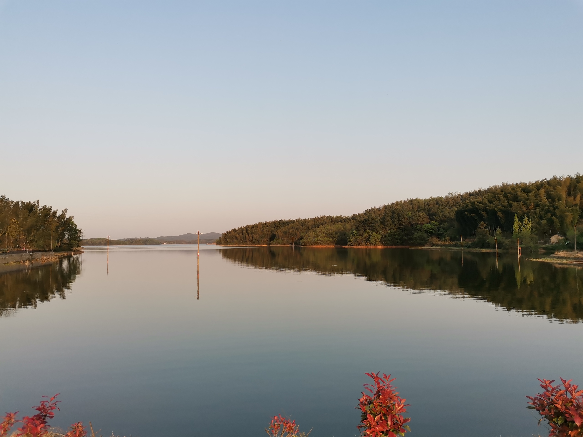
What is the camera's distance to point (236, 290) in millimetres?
30453

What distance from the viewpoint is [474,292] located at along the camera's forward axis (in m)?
27.3

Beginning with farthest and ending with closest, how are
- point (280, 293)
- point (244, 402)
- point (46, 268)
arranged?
point (46, 268)
point (280, 293)
point (244, 402)

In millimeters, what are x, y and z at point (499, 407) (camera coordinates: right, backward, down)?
(4258, -8859, 3871)

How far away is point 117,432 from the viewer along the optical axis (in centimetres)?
791

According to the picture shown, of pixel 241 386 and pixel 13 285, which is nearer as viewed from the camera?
pixel 241 386

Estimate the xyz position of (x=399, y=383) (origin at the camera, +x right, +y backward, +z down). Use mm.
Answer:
(2593, -10406, 3987)

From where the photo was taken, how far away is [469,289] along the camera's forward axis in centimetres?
2839

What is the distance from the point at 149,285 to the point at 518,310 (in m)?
26.7

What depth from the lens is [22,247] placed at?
76.6 metres

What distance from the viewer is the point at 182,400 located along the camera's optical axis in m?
9.54

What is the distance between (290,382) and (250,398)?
137 centimetres

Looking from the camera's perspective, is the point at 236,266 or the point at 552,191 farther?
the point at 552,191

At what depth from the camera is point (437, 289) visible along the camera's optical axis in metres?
29.2

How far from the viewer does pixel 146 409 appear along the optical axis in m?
9.11

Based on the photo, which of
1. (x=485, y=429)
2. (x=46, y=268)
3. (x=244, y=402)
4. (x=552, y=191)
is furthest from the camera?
(x=552, y=191)

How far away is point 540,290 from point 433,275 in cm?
1180

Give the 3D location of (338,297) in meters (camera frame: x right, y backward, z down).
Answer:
(2.87, -26.23, 4.78)

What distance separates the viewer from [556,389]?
5824mm

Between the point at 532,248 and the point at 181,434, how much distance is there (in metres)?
75.0

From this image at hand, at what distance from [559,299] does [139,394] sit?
2230 centimetres

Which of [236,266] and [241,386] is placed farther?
[236,266]

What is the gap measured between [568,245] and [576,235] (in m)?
2.25
